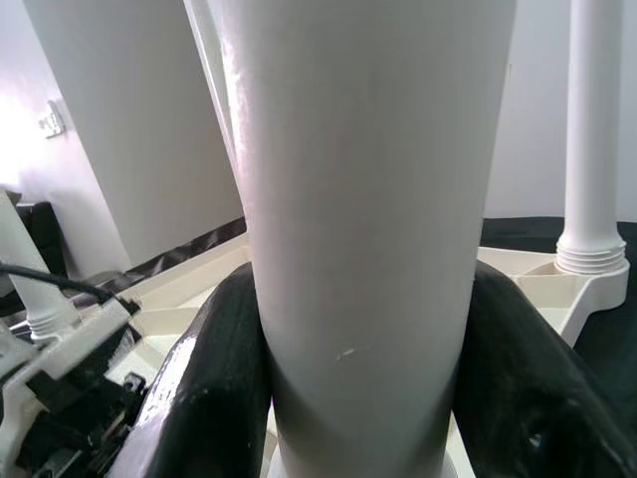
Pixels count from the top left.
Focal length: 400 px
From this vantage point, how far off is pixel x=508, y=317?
About 6.2cm.

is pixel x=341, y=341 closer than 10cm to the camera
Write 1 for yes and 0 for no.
1

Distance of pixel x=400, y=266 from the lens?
Looks like 5.5cm.

